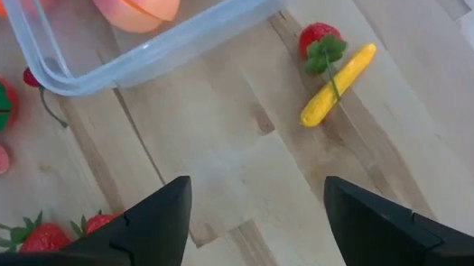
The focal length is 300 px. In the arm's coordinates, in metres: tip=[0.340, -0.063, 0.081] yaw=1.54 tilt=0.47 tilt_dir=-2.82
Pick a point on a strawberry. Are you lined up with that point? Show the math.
Strawberry: at (318, 36)
Where the gripper would land: (277, 178)
Offset right in the image: about 0.026 m
Offset up in the image: about 0.088 m
Image right, in the arm's axes = (cos(yaw), sin(yaw)) = (cos(1.54), sin(1.54)) = (0.031, 1.000)
Image up, in the arm's axes = (-sin(yaw), cos(yaw)) = (-1.000, 0.031)
Move = offset right * image right + offset up * image up = 0.026 * (0.031, 1.000) + 0.088 * (-1.000, 0.031) = (-0.087, 0.029) m
Goal = tip + move = (0.340, -0.063) + (-0.087, 0.029) = (0.253, -0.034) m
Length of the move = sqrt((-0.087)^2 + 0.029^2) = 0.092 m
Lined up (within 0.02 m)? 0.092 >= 0.02, so no
